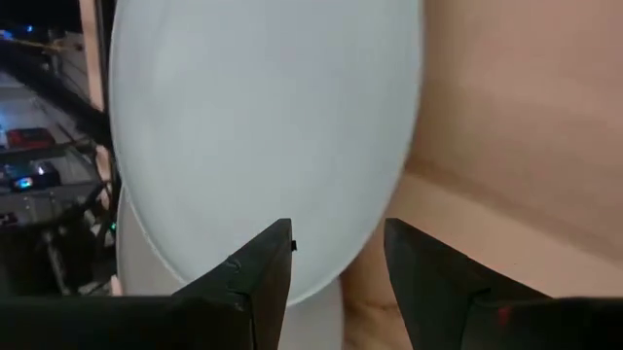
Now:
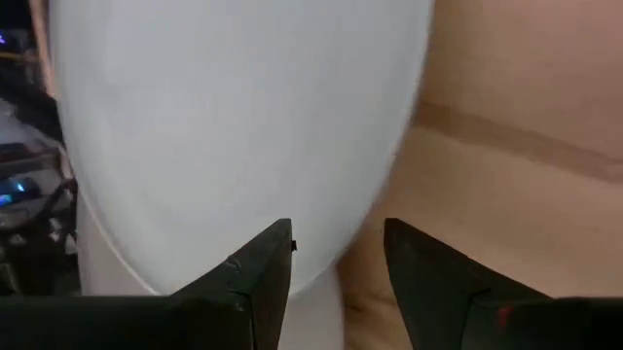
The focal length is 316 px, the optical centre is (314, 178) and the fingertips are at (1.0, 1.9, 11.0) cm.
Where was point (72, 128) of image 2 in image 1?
[120, 137]
